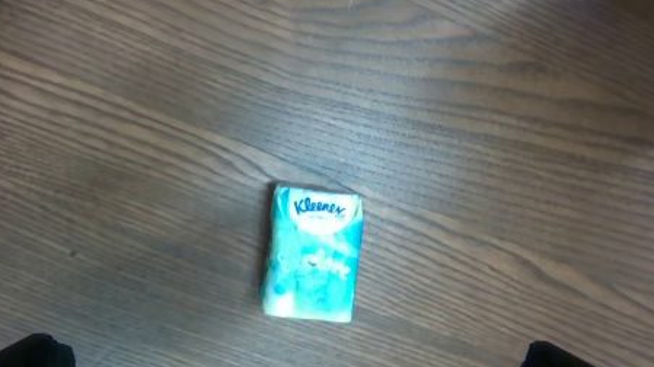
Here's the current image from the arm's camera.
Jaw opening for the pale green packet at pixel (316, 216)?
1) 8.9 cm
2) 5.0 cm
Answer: 2) 5.0 cm
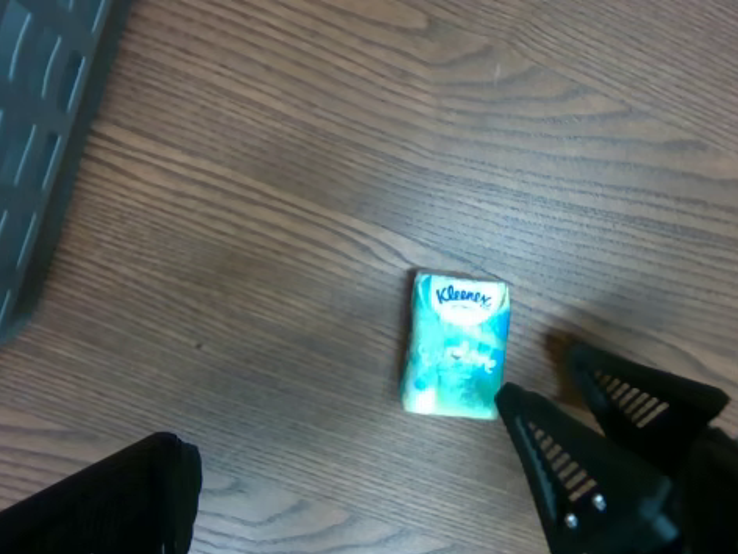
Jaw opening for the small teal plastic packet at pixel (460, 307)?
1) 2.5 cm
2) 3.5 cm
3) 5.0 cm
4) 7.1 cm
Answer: 3) 5.0 cm
